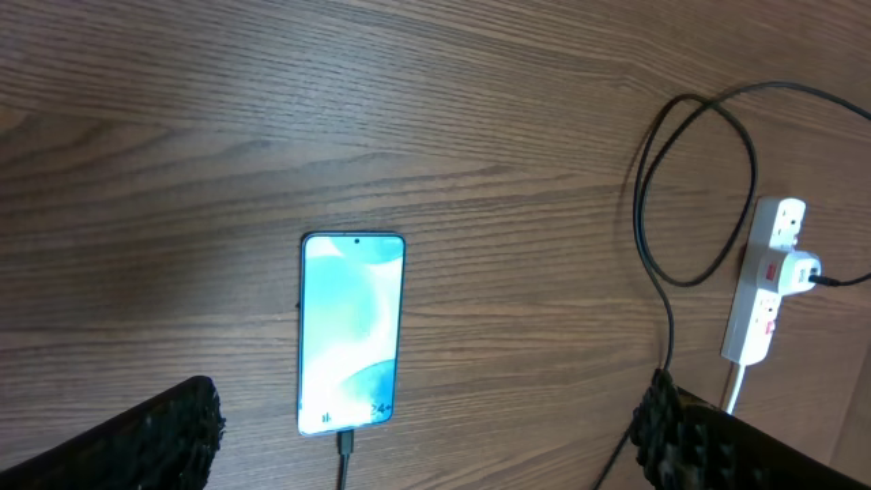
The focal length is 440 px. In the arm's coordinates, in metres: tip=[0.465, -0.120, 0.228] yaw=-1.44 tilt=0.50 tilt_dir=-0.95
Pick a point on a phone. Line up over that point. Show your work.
Phone: at (351, 267)
Going straight down, the gripper lands at: (286, 222)
Gap right in the picture ≈ 0.041 m
Gap up in the picture ≈ -0.034 m
Picture right, in the arm's axes = (cos(yaw), sin(yaw)) = (cos(-1.44), sin(-1.44)) = (0.130, -0.991)
Picture up, in the arm's axes = (-sin(yaw), cos(yaw)) = (0.991, 0.130)
Move = gap right * picture right + gap up * picture up = 0.041 * (0.130, -0.991) + (-0.034) * (0.991, 0.130) = (-0.028, -0.045) m
Goal = tip + move = (0.465, -0.120) + (-0.028, -0.045) = (0.437, -0.165) m
Length of the move = sqrt((-0.028)^2 + (-0.045)^2) = 0.053 m
Lined up before moving (within 0.02 m)? 0.053 >= 0.02, so no
